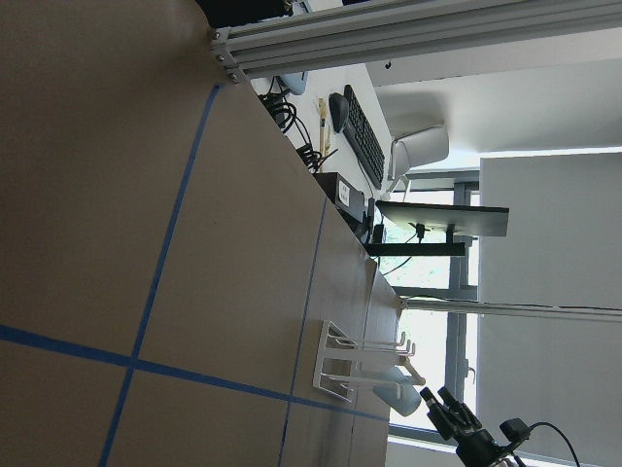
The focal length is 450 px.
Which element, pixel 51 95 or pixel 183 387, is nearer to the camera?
pixel 51 95

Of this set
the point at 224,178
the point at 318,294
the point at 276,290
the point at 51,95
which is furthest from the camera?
the point at 318,294

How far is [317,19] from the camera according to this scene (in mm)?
502

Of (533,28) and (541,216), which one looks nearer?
(533,28)

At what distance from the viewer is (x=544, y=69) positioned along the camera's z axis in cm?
212.9

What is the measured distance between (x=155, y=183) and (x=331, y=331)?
59.2cm

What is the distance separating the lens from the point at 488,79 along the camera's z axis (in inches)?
88.54

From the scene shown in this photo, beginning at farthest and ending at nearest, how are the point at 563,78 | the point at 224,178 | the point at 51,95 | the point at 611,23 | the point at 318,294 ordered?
the point at 563,78 > the point at 318,294 > the point at 224,178 > the point at 611,23 > the point at 51,95

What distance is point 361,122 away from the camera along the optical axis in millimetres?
1430

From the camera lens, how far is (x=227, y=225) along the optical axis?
0.605m

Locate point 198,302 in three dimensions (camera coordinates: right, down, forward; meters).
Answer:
(-0.136, 0.080, 0.547)

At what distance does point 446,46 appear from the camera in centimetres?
49.3

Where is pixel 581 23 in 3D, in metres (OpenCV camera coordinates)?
(0.266, -0.209, 0.442)

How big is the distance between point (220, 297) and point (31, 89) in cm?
32.3

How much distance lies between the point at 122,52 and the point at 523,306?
1349 mm

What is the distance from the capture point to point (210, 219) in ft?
1.863

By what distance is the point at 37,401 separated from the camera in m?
0.357

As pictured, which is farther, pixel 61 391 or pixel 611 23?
pixel 611 23

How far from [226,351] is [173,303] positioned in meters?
0.133

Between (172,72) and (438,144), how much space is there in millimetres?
2345

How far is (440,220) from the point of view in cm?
121.8

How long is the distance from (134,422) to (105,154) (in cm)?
26.6

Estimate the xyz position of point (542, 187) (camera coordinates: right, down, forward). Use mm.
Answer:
(1409, -298, 2752)
